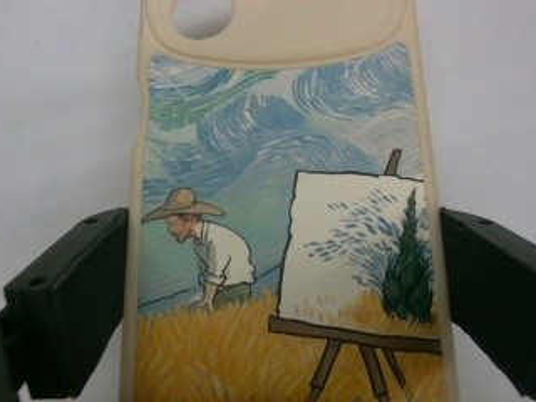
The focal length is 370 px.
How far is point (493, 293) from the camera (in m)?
0.071
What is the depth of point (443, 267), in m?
0.084
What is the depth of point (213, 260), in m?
0.082
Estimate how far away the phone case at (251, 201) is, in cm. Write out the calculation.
True span ≈ 7.2 cm
Edge pixels: (131, 201), (436, 201)
Span in pixels = 436 - 131 = 305 px
Depth = focal length · true span / span in pixels = 370 · 7.2 / 305 = 8.7 cm
